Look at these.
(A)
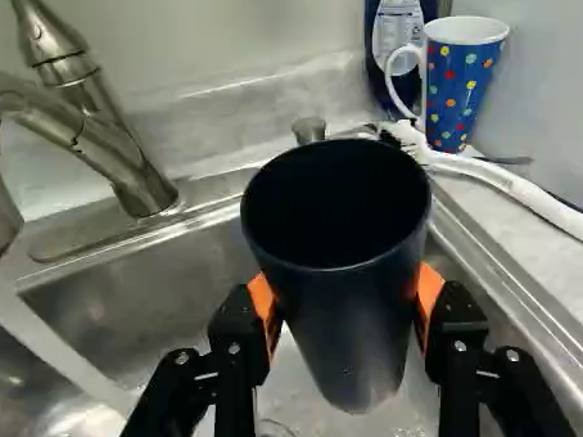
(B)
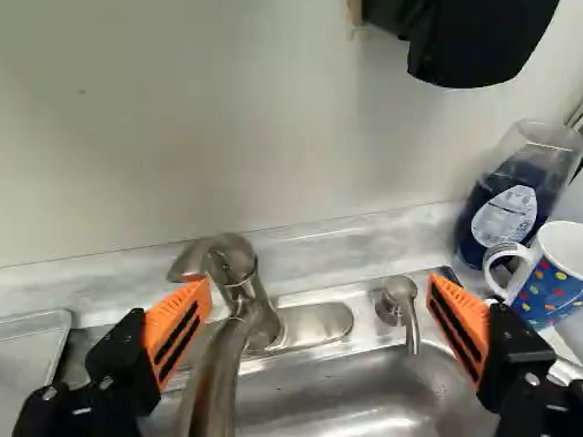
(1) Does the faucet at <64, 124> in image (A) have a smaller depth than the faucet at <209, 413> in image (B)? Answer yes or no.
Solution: no
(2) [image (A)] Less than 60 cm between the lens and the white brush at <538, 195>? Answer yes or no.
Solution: yes
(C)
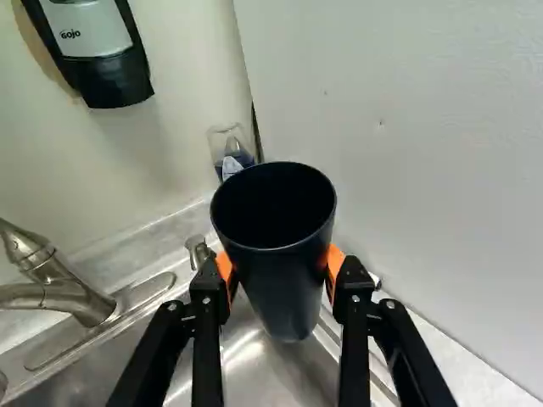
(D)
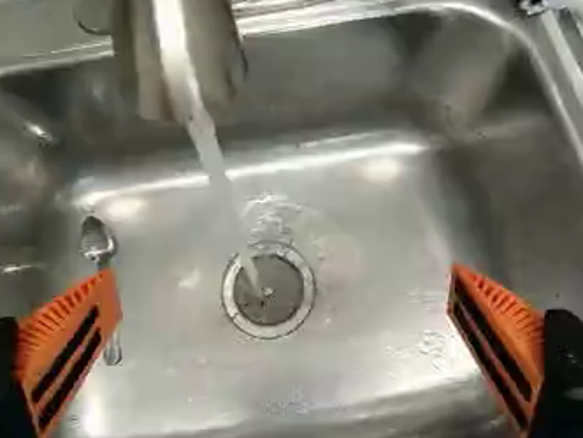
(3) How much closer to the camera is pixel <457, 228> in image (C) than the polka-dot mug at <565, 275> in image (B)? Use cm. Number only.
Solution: 4.9
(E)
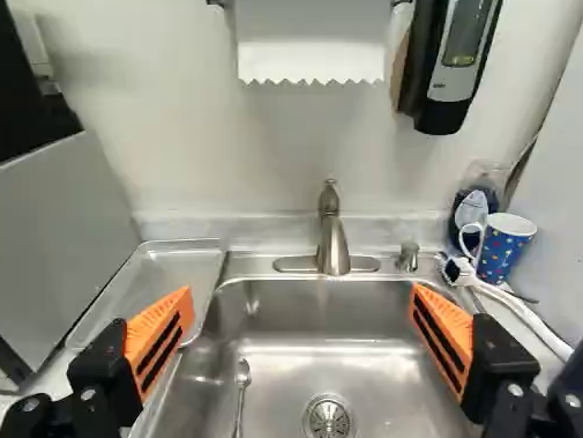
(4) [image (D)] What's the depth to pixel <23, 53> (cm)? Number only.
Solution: 35.4
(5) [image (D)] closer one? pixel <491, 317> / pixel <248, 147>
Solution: pixel <491, 317>
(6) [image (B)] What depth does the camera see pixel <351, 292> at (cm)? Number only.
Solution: 41.1
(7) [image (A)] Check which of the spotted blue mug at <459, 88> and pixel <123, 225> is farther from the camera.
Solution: pixel <123, 225>
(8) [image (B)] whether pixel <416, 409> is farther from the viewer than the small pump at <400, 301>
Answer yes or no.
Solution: yes
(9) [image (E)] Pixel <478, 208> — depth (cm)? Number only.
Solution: 58.5
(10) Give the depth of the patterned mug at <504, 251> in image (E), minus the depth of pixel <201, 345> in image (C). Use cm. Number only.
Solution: 42.8
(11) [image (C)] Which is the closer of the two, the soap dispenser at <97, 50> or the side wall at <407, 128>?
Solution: side wall
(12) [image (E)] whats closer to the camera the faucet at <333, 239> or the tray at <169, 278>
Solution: faucet
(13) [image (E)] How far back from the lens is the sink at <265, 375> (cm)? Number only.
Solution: 62.5
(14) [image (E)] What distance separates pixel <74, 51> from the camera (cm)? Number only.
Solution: 53.9
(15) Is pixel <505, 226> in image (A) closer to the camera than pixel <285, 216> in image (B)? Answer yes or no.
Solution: yes
